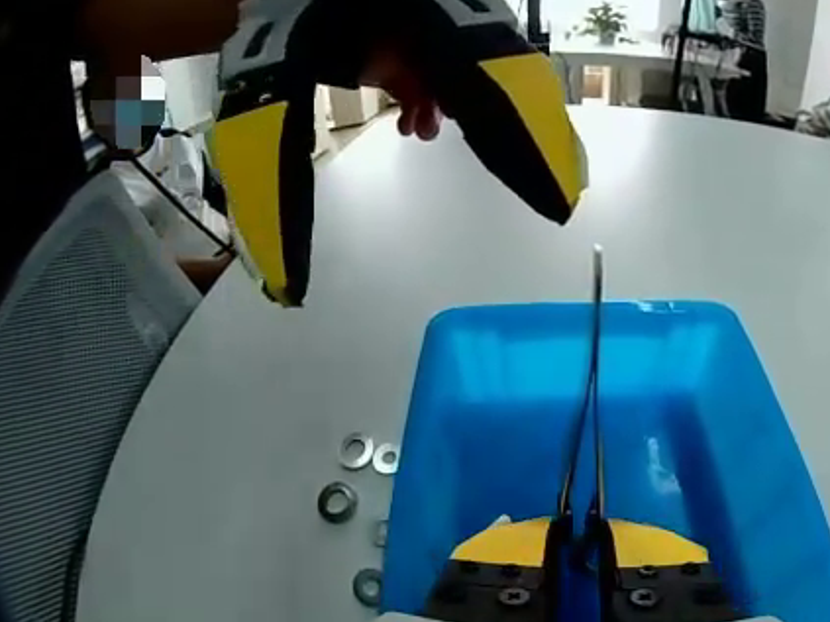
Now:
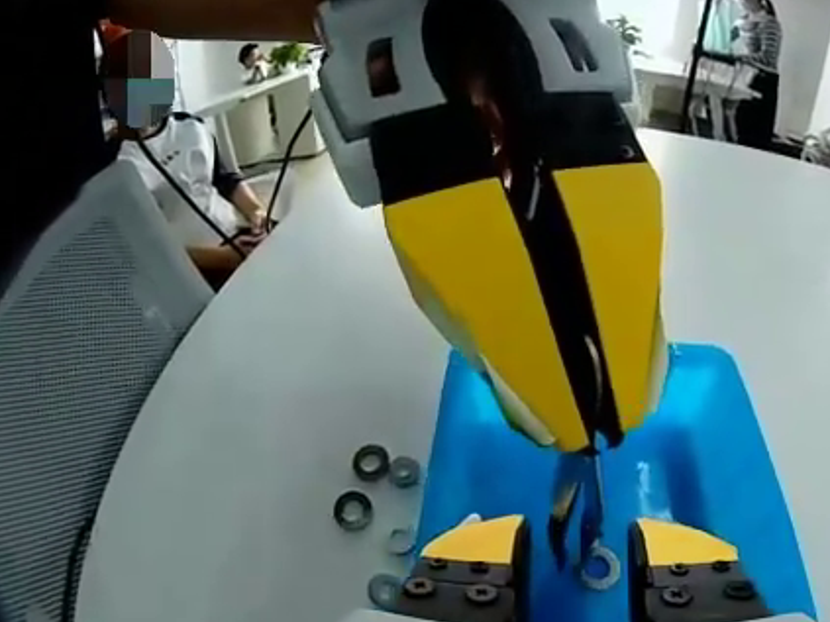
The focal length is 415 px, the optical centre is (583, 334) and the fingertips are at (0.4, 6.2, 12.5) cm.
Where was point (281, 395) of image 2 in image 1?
[267, 389]
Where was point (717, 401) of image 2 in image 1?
[723, 362]
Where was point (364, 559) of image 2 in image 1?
[349, 552]
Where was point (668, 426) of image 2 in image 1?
[671, 394]
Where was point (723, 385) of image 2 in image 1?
[728, 345]
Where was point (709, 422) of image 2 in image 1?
[716, 386]
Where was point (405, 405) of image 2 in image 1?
[388, 389]
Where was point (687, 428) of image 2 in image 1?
[693, 395]
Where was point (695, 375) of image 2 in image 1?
[696, 334]
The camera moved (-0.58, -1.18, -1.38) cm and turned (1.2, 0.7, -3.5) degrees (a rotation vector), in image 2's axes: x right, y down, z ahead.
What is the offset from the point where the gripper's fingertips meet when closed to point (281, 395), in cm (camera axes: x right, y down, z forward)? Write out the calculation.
In image 1: (267, 389)
Lens distortion: too large to triangulate
Depth ≈ 19.2 cm
Right of the camera ≈ -17.4 cm
Down from the camera ≈ 3.5 cm
From the fingertips = (right, down, depth) - fingertips = (-17.4, 3.5, 19.2) - (0.4, 6.2, 12.5) = (-17.8, -2.7, 6.7) cm
Would closing now pinch that exact spot? no
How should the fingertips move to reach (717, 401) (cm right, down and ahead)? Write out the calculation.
In image 1: (723, 362)
Lens distortion: too large to triangulate
Depth ≈ 17.8 cm
Right of the camera ≈ 6.0 cm
Down from the camera ≈ 3.0 cm
From the fingertips = (right, down, depth) - fingertips = (6.0, 3.0, 17.8) - (0.4, 6.2, 12.5) = (5.6, -3.2, 5.3) cm
Would closing now pinch that exact spot? no
